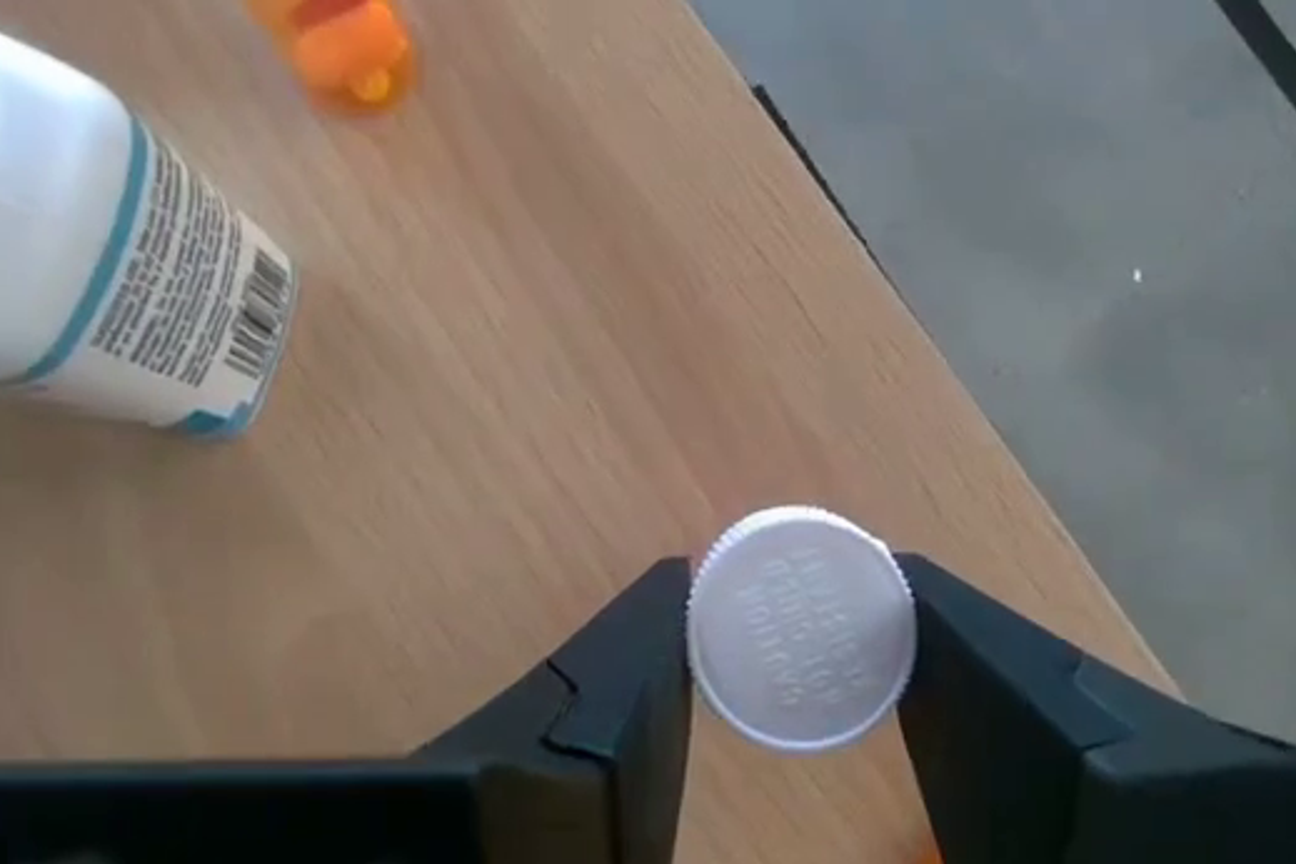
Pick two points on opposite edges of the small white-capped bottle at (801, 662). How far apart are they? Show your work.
Real size ≈ 2.7 cm
Endpoints: (801, 505), (801, 752)
Apparent size = 752 - 505 = 247 px
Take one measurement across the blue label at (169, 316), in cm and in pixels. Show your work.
Real size ≈ 3.4 cm
Endpoints: (122, 418), (224, 200)
Apparent size = sqrt((224 - 122)^2 + (418 - 200)^2) = 241 px
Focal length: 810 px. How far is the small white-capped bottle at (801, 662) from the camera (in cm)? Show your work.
Distance = focal length * real size / apparent size = 810 * 2.7 / 247 = 8.9 cm
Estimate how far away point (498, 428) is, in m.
0.15
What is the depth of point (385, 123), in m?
0.15
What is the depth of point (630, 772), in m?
0.06
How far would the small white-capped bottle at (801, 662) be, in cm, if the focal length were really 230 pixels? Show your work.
Distance = focal length * real size / apparent size = 230 * 2.7 / 247 = 2.5 cm
